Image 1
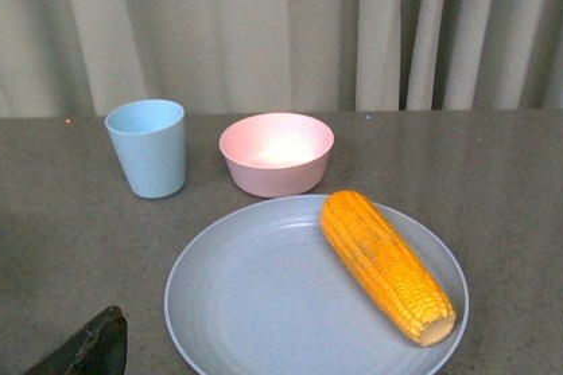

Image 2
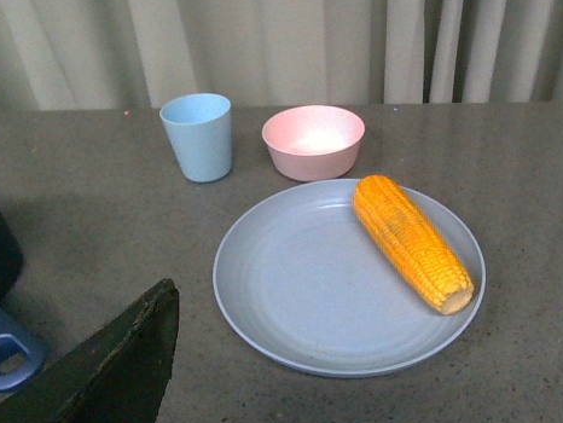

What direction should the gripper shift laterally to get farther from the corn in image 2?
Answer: Left
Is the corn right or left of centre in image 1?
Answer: Right
